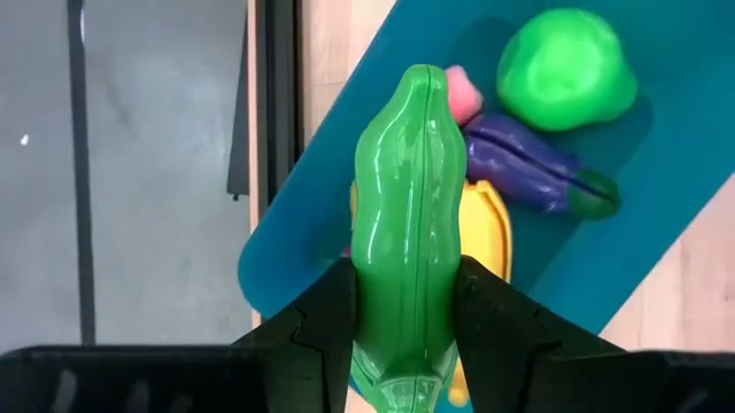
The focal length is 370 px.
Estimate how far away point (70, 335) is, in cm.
136.4
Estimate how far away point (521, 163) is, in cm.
15.8
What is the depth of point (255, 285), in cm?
16.0
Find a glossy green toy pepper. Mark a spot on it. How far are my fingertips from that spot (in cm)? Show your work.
Where the fingertips would meet: pixel (405, 275), depth ≈ 11.0 cm
Glossy green toy pepper: pixel (409, 155), depth ≈ 8.9 cm
Ahead = object depth − fingertip depth = 8.9 − 11.0 = -2.1 cm
Right of the fingertips ≈ -0.1 cm
Down from the fingertips ≈ -3.2 cm
Total distance = √(ahead² + right² + down²) = √((-2.1)² + (-0.1)² + (-3.2)²) = 3.8 cm
